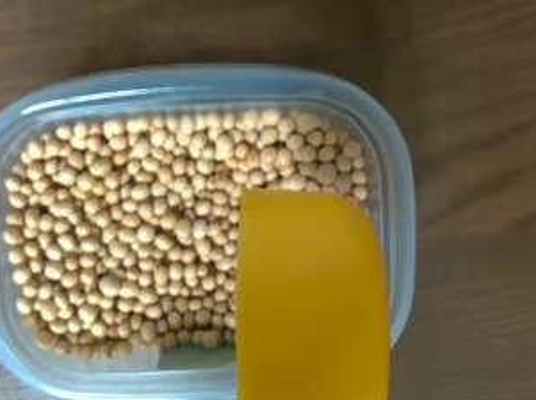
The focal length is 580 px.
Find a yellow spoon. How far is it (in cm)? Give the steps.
Position in the image: (312, 296)
Edge pixels: (237, 328), (389, 328)
Size in pixels = 389 − 237 = 152 px
Real size ≈ 3.1 cm
Distance = focal length × real size ÷ size in pixels = 580 × 3.1 ÷ 152 = 11.8 cm
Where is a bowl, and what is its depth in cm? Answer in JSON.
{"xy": [186, 372], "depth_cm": 22.2}
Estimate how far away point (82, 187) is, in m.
0.220
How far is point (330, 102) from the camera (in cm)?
20.2
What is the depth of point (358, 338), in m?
0.115
